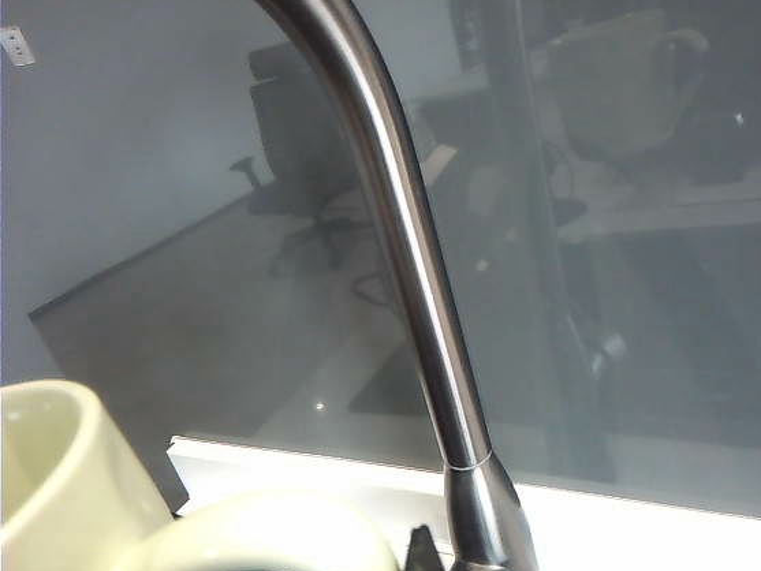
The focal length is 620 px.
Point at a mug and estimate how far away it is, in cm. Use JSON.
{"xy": [620, 99], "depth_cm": 25.9}
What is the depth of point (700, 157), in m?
0.258
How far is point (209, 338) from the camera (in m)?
0.447
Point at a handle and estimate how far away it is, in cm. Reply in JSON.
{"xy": [280, 532], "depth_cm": 7.7}
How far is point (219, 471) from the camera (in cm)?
51.3
